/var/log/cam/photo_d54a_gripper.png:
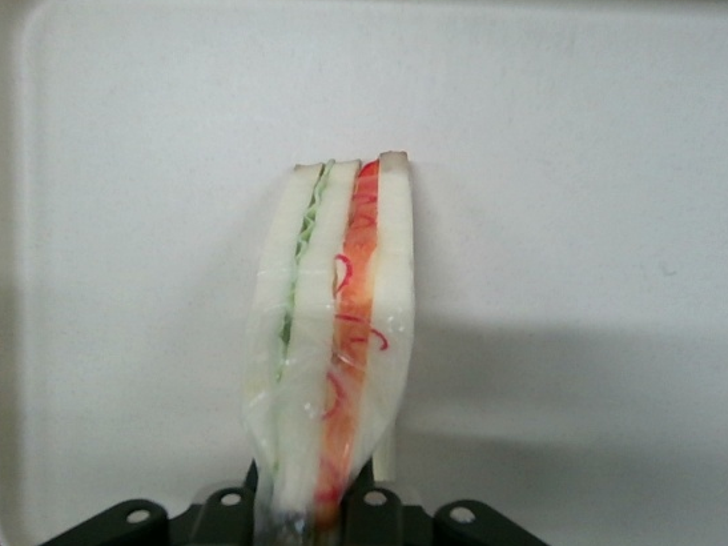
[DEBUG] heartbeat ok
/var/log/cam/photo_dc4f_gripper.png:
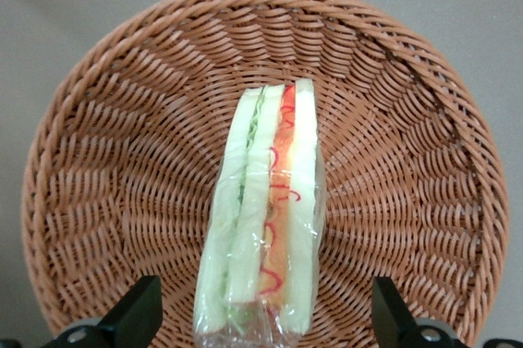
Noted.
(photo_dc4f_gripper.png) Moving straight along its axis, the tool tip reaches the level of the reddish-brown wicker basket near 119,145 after 94 millimeters.
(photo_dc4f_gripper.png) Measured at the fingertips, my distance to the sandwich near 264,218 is 30 millimeters.
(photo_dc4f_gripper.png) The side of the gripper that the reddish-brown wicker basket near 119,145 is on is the left.
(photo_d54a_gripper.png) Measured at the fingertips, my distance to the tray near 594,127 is 165 millimeters.
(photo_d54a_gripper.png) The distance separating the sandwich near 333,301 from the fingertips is 54 millimeters.
